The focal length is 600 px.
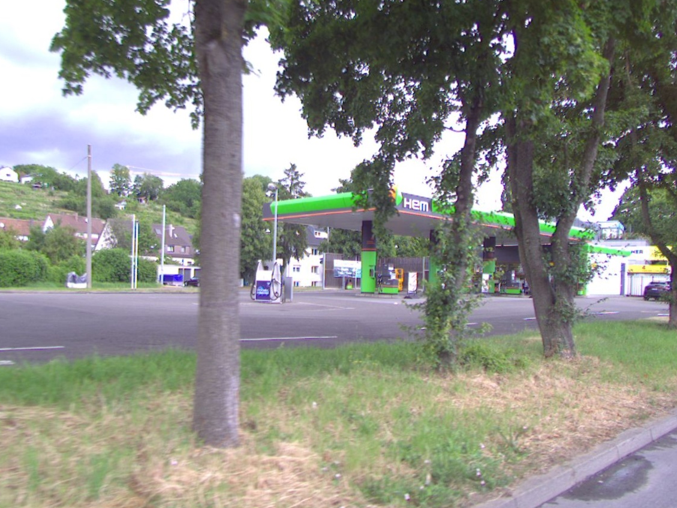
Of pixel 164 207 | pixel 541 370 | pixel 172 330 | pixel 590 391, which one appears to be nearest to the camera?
pixel 590 391

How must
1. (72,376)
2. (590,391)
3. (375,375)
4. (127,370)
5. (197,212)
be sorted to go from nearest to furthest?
(72,376) < (127,370) < (375,375) < (590,391) < (197,212)

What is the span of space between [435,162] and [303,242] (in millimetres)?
71968

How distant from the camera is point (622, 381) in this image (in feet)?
28.5

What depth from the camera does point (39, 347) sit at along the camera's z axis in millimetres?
8135

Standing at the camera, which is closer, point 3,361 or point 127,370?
point 127,370

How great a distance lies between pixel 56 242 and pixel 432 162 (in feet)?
211

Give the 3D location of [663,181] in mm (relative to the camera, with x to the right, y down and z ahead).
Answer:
(9867, -2098, 19171)

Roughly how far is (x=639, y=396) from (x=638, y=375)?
142cm

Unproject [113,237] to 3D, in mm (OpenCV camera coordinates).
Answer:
(-29053, -2136, 74746)

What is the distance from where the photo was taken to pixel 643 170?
15.5m

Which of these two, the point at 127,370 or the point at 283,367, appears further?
the point at 283,367

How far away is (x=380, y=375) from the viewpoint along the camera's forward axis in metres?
6.74

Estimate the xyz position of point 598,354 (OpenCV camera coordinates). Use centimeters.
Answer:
(415, 156, 987)

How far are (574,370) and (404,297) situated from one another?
3049 millimetres

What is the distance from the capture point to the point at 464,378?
285 inches

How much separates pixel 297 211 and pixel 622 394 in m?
28.2

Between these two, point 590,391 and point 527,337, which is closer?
point 590,391

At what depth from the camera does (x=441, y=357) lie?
295 inches

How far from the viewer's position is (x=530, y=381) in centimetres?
752

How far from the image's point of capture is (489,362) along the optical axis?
833cm

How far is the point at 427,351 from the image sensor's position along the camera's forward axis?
299 inches

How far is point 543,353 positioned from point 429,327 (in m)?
2.58
